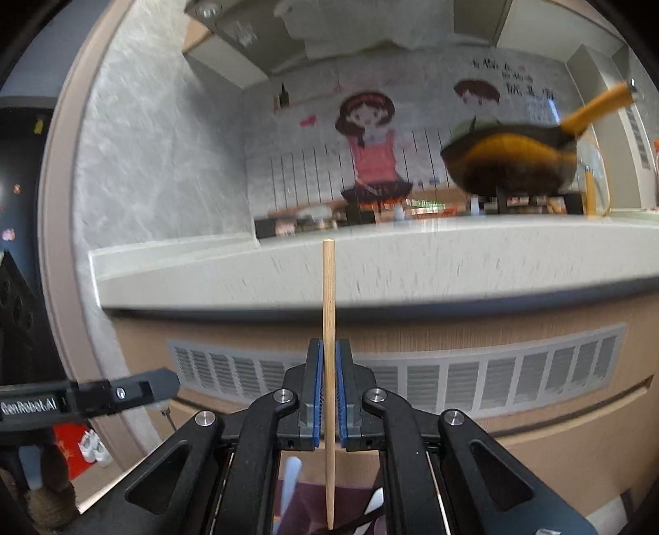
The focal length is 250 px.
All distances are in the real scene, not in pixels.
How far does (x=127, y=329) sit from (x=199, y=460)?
17.85 inches

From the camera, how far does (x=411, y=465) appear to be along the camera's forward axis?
4.9cm

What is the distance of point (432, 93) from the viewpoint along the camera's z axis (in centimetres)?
59.7

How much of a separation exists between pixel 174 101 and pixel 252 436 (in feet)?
2.597

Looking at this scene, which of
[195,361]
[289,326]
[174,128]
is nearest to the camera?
[289,326]

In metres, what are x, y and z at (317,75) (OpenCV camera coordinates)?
(-0.040, -0.729, 0.688)

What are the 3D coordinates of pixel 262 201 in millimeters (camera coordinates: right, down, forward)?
(-232, -271, 840)

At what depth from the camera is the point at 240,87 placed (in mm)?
751

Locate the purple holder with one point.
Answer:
(312, 510)

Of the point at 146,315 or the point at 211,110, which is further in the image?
the point at 211,110

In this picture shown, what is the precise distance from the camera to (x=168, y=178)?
19.96 inches

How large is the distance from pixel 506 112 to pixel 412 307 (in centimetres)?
82.6

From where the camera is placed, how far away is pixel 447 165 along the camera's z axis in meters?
0.446

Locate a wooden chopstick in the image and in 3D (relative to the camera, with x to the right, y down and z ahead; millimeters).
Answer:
(328,329), at (0, 23, 115)

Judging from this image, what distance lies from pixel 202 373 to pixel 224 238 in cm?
52.5

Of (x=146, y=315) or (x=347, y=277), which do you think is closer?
(x=347, y=277)

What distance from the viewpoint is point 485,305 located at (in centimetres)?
17.9

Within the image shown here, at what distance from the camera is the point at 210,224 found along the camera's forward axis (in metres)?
0.670

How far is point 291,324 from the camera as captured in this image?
236mm
